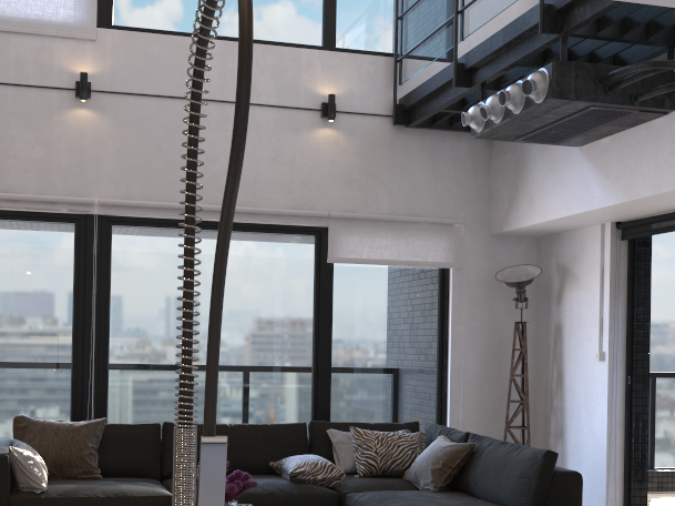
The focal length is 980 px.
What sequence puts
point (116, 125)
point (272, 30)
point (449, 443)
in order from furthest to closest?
point (272, 30) > point (116, 125) > point (449, 443)

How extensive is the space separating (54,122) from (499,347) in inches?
140

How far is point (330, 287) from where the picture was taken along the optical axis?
7073 millimetres

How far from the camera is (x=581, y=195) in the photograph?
6163mm

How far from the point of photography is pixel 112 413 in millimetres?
6573

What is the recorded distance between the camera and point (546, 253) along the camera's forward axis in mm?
7351

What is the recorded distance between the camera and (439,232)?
7.27 meters

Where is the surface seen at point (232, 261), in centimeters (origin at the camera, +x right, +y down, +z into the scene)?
(-74, 6, 690)

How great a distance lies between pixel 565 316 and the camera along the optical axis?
23.1 ft

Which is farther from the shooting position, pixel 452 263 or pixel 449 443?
pixel 452 263

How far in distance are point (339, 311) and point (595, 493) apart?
2155 mm

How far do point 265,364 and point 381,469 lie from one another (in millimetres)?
1290

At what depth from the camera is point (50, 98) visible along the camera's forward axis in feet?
21.5

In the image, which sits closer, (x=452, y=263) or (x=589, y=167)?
(x=589, y=167)

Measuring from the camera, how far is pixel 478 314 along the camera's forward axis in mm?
7314

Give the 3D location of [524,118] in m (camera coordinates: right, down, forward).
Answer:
(1.03, -0.73, 5.52)

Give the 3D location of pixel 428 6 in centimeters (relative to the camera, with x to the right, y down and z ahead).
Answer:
(60, -164, 677)

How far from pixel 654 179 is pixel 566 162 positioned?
3.18 ft

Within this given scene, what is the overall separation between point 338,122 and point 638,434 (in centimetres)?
297

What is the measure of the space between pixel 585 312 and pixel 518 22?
221 cm

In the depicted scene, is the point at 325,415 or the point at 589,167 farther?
the point at 325,415

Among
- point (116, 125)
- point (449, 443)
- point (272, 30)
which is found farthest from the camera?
point (272, 30)

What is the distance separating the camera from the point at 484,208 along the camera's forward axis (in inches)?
291
